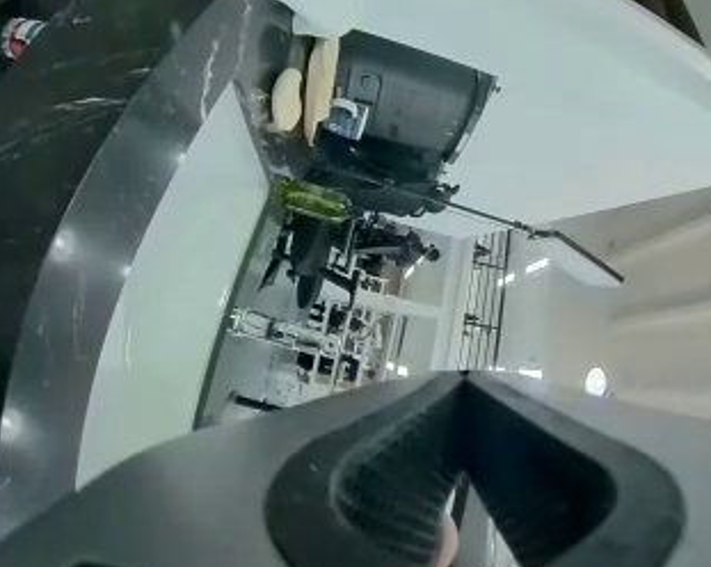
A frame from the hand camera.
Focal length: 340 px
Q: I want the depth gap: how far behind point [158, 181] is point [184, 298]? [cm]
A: 15
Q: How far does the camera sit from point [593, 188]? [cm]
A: 255
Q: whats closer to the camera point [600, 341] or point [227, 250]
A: point [227, 250]
